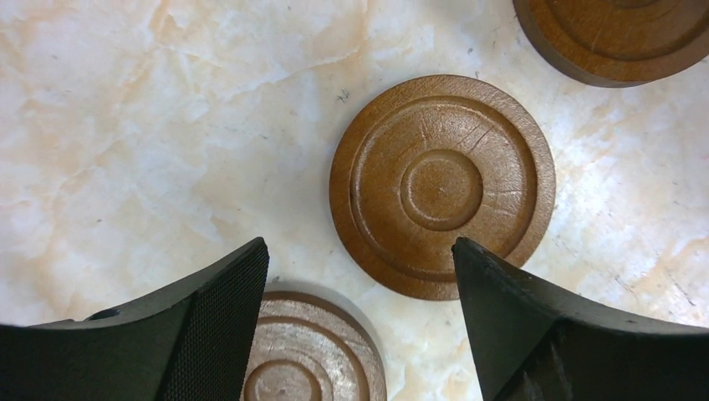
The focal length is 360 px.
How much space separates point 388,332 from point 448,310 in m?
0.034

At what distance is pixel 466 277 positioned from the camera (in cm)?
13.1

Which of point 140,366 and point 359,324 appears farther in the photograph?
point 359,324

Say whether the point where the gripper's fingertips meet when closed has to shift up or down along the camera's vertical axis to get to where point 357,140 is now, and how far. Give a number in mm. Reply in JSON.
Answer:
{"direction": "up", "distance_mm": 48}

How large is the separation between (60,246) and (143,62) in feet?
0.348

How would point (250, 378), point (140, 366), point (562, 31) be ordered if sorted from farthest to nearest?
point (250, 378) → point (562, 31) → point (140, 366)

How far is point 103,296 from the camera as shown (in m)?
0.191

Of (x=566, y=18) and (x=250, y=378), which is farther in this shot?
(x=250, y=378)

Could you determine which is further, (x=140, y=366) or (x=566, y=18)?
(x=566, y=18)

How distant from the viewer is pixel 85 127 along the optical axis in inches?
7.18

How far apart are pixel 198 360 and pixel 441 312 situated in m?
0.136

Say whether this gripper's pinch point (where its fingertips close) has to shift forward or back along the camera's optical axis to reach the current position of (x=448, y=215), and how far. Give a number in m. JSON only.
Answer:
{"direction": "forward", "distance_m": 0.032}

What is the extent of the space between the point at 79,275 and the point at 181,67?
0.123 meters

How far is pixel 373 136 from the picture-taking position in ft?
0.567

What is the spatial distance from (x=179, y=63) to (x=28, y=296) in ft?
0.487

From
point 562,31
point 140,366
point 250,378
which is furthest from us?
point 250,378

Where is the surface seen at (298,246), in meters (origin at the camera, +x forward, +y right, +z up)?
(0.188, -0.032, -0.024)

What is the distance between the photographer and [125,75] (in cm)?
18.0

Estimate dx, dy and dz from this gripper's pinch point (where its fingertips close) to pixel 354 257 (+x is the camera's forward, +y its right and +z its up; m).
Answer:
(0.028, -0.003, -0.009)

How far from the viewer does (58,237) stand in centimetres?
18.8

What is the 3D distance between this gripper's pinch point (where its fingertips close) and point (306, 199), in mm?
50

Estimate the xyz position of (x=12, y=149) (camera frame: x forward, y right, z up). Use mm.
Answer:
(184, -179, 26)

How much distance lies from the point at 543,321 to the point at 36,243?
238mm

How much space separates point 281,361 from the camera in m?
0.187

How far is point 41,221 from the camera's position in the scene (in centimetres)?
18.7

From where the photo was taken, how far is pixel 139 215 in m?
0.187

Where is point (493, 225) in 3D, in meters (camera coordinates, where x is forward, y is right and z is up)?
(0.178, 0.066, -0.013)
